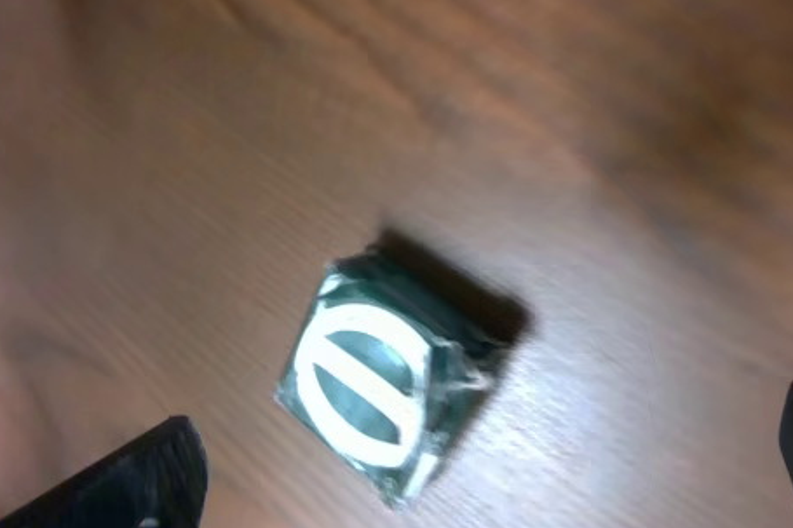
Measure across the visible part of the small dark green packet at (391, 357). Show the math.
Real size ≈ 5.9 cm
Edge pixels: (326, 441), (437, 298)
Size in the image = √((437 − 326)² + (441 − 298)²) = 181 px
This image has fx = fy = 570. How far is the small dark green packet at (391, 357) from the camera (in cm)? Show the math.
Depth = focal length × real size ÷ size in the image = 570 × 5.9 ÷ 181 = 18.6 cm
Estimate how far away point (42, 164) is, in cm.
27.3
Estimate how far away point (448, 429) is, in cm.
17.6
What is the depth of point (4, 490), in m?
0.328
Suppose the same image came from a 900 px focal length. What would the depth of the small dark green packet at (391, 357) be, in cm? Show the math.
Depth = focal length × real size ÷ size in the image = 900 × 5.9 ÷ 181 = 29.3 cm
